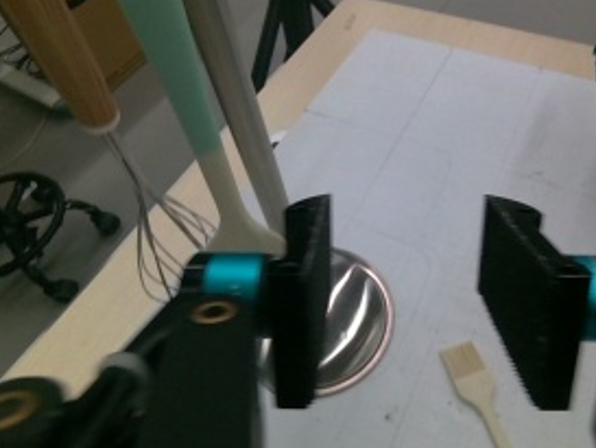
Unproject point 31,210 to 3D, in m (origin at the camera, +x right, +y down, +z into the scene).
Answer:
(-0.689, -0.036, 1.339)

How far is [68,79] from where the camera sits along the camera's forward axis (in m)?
0.19

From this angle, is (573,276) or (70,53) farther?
(70,53)

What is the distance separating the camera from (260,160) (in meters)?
0.27

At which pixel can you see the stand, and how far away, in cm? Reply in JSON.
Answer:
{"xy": [230, 71], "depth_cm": 22.0}

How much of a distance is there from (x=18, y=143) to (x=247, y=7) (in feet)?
3.17

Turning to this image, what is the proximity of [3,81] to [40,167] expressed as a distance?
1.343 feet

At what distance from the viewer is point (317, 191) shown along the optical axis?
1.729ft

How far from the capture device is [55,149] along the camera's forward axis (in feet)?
5.16

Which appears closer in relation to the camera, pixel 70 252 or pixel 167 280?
pixel 167 280

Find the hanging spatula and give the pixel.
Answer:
[160,42]

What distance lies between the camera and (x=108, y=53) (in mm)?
1637

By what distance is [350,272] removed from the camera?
45.6 centimetres

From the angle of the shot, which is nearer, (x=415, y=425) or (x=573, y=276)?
(x=573, y=276)

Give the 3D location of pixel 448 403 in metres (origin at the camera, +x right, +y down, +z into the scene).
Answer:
(0.124, 0.147, 0.379)

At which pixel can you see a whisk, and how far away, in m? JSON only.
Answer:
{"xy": [46, 33], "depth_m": 0.171}

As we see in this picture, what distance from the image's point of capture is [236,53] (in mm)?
216

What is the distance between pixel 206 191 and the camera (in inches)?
22.33

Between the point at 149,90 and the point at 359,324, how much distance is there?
4.841 ft

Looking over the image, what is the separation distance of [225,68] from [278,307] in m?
0.17
